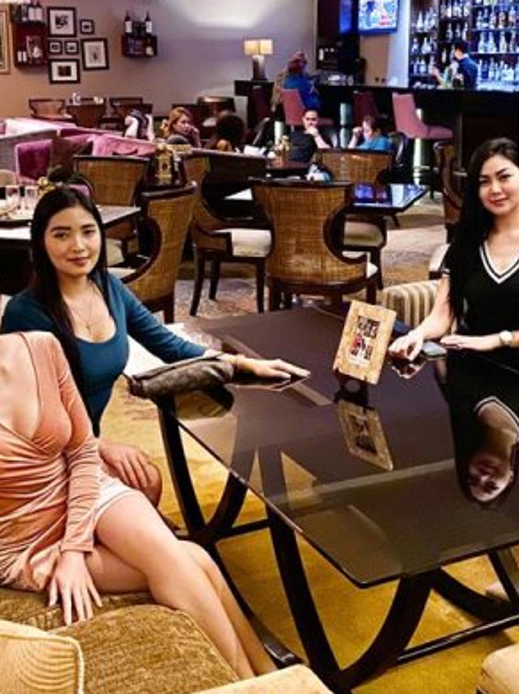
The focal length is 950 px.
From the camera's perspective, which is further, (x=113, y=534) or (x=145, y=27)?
(x=145, y=27)

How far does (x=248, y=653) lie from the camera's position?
7.03 ft

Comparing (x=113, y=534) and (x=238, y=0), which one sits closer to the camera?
(x=113, y=534)

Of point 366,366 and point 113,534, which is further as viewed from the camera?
point 366,366

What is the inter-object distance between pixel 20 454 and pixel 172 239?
100 inches

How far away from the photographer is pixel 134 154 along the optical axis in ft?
24.1

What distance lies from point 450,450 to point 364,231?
363 centimetres

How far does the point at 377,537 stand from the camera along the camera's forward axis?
70.1 inches

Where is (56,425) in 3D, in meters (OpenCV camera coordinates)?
(-0.45, 0.17, 2.15)

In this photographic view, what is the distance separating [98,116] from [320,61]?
4.36 meters

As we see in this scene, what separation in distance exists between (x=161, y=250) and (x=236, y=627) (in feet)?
8.48

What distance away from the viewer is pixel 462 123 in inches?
391

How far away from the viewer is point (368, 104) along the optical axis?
38.4ft

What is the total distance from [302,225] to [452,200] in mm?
2323

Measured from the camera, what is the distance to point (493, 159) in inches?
111

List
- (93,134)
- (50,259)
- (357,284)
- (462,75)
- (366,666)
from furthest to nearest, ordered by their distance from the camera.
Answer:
(462,75), (93,134), (357,284), (50,259), (366,666)

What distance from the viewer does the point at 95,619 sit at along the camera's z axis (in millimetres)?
1954

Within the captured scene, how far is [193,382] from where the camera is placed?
8.31 ft

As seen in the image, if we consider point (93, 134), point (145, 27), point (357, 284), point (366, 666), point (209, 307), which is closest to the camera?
point (366, 666)

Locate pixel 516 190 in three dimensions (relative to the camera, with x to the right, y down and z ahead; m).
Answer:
(0.78, -0.48, 2.83)

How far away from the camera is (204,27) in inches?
577

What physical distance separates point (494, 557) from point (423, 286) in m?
1.25

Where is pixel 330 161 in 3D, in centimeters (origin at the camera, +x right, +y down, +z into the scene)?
(51, -131, 667)
